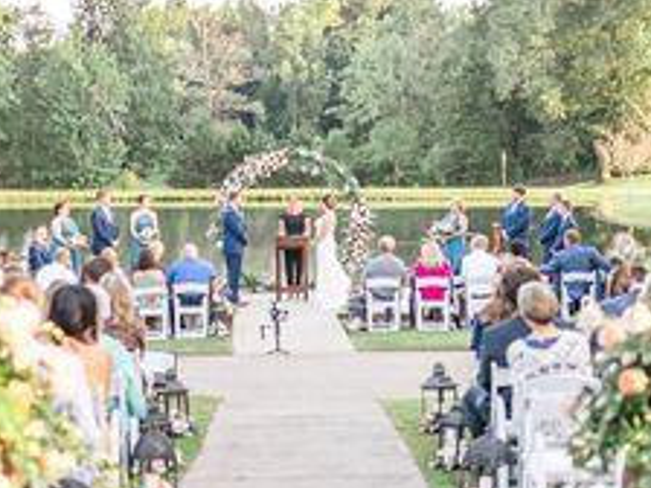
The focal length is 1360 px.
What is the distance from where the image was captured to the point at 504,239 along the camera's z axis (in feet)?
61.0

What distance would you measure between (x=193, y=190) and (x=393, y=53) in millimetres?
11241

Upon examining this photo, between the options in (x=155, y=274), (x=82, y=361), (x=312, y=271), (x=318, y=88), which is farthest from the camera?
(x=318, y=88)

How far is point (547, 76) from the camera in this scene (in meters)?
55.5

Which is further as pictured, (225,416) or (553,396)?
(225,416)

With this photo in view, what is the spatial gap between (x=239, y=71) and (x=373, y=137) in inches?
457

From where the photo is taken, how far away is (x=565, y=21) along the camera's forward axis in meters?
56.0

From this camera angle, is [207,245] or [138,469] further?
[207,245]

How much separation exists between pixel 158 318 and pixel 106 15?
56173mm

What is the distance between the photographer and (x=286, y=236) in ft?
65.9

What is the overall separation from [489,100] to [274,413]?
4941 centimetres

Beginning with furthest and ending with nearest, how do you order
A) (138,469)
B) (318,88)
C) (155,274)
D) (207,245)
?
(318,88), (207,245), (155,274), (138,469)

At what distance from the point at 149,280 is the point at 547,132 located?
45.5 metres

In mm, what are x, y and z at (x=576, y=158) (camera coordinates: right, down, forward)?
(11112, -3803, 60197)

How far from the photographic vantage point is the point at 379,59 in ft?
208

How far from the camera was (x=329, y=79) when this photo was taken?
71.1 m

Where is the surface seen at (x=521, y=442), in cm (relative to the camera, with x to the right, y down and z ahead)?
(107, 108, 745)

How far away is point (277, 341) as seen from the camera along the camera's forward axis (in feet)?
50.1

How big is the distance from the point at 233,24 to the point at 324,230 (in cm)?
5787

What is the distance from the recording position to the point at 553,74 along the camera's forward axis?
5630cm

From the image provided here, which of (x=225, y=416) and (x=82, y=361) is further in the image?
(x=225, y=416)

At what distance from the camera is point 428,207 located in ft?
167

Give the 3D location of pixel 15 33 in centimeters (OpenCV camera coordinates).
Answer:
(-1539, -1048, 6727)
